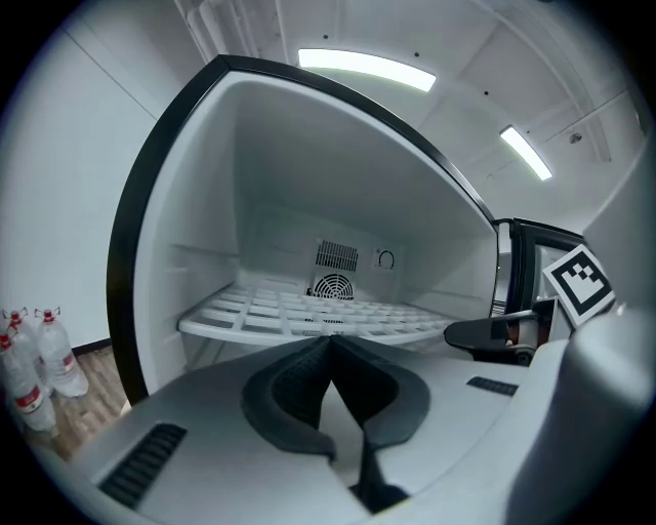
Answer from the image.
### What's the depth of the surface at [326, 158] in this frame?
12.7 centimeters

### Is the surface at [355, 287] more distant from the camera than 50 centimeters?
no

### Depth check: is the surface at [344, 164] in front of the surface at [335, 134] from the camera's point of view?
no

